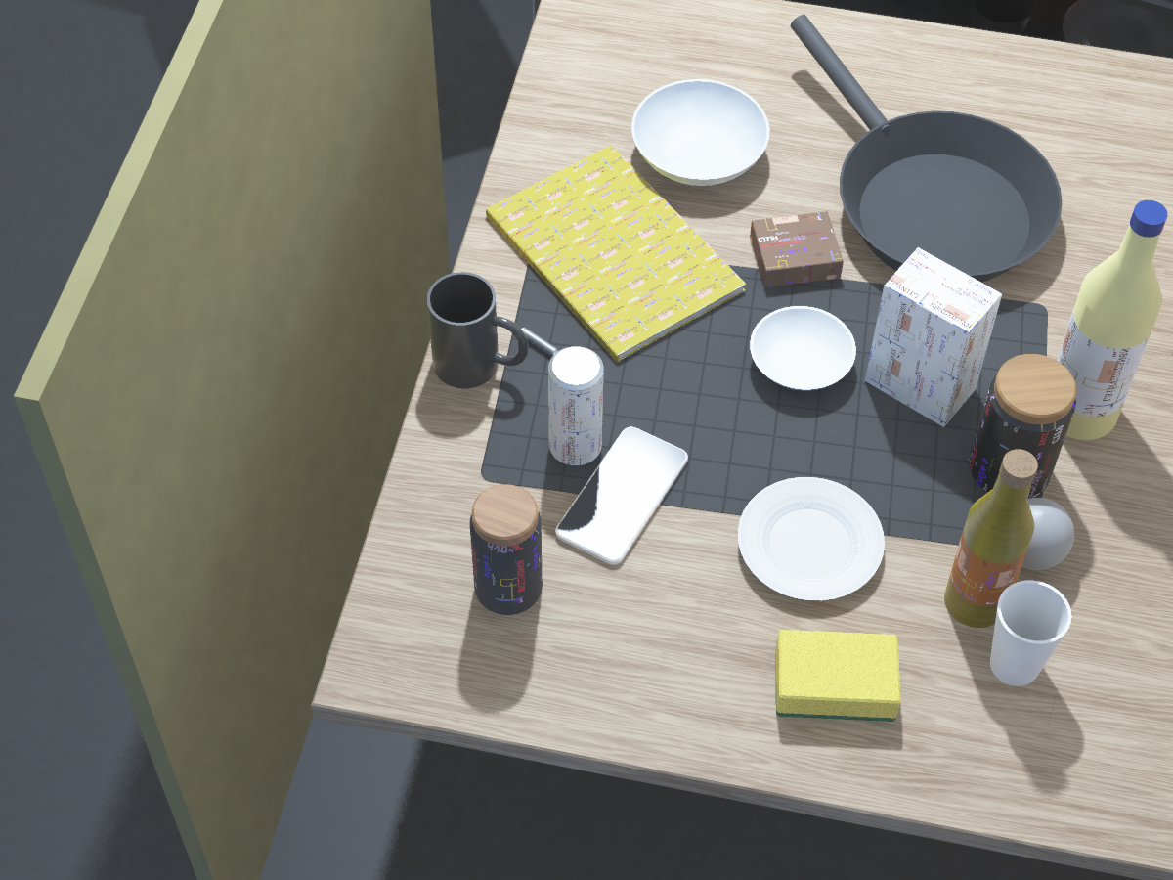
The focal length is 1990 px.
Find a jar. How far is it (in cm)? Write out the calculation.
Pixel: (506, 550)
Edge pixels: (471, 550), (540, 548)
Size in the image = sqrt((540 - 471)^2 + (550 - 548)^2) = 69 px
Physical size: about 6.3 cm
Distance = focal length * physical size / size in the image = 1990 * 6.3 / 69 = 181.7 cm
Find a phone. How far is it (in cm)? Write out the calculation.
Pixel: (622, 496)
Edge pixels: (591, 475), (652, 515)
Size in the image = sqrt((652 - 591)^2 + (515 - 475)^2) = 73 px
Physical size: about 7.4 cm
Distance = focal length * physical size / size in the image = 1990 * 7.4 / 73 = 201.7 cm
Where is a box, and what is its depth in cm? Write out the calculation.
Pixel: (796, 249)
Edge pixels: (755, 254), (837, 244)
Size in the image = sqrt((837 - 755)^2 + (254 - 244)^2) = 83 px
Physical size: about 9.0 cm
Distance = focal length * physical size / size in the image = 1990 * 9.0 / 83 = 215.8 cm
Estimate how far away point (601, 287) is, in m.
2.111
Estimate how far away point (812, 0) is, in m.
3.008
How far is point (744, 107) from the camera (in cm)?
224.2
